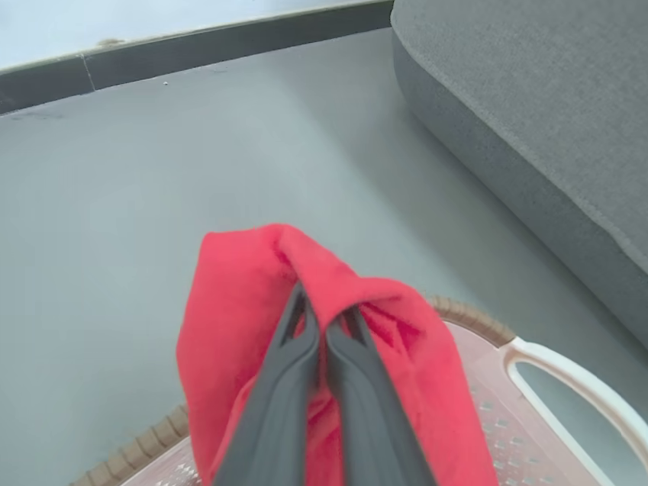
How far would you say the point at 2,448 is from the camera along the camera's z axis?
26.5 cm

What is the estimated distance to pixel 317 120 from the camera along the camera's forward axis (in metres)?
0.522

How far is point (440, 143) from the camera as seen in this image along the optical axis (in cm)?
53.8

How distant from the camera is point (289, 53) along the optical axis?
0.595 m

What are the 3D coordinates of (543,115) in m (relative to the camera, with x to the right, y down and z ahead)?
(0.191, -0.112, 0.322)

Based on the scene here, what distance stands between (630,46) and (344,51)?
17.64 inches

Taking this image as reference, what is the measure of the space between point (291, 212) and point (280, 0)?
327 mm

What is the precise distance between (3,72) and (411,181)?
49.1 cm

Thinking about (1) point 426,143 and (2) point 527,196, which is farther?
(1) point 426,143

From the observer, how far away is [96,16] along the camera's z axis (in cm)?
42.3

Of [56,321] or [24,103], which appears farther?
[24,103]

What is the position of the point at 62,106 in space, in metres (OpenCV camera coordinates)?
(-0.323, -0.170, 0.460)

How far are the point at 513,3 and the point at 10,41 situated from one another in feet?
1.644

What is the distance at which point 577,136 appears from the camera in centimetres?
30.5

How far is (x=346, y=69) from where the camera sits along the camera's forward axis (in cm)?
59.7

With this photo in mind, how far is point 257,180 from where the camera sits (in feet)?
1.471

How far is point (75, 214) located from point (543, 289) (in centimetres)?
52.7

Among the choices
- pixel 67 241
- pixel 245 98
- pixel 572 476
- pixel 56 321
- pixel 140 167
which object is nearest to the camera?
pixel 572 476

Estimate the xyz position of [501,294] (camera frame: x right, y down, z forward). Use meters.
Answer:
(0.202, 0.059, 0.415)

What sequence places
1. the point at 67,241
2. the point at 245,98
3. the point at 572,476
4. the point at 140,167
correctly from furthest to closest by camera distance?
the point at 245,98, the point at 140,167, the point at 67,241, the point at 572,476

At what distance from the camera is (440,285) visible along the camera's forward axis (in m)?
0.409

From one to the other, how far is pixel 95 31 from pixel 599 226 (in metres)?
0.572

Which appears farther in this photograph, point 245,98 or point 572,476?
point 245,98
